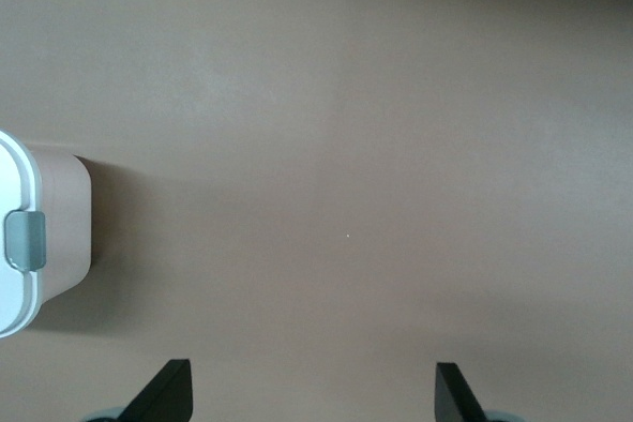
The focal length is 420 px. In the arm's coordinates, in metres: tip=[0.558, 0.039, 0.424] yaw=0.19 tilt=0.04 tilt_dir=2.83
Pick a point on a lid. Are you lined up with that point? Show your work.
Lid: pixel (23, 221)
Going straight down, the gripper lands at: (346, 236)
Gap right in the picture ≈ -0.310 m
Gap up in the picture ≈ 0.043 m
Picture right, in the arm's axes = (cos(yaw), sin(yaw)) = (cos(0.19), sin(0.19)) = (0.982, 0.189)
Picture up, in the arm's axes = (-sin(yaw), cos(yaw)) = (-0.189, 0.982)
Move = gap right × picture right + gap up × picture up = -0.310 × (0.982, 0.189) + 0.043 × (-0.189, 0.982) = (-0.313, -0.016) m
Target = tip + move = (0.558, 0.039) + (-0.313, -0.016) = (0.245, 0.023) m
Length of the move = √((-0.313)² + (-0.016)²) = 0.313 m
Lined up (within 0.02 m)? 0.313 ≥ 0.02, so no
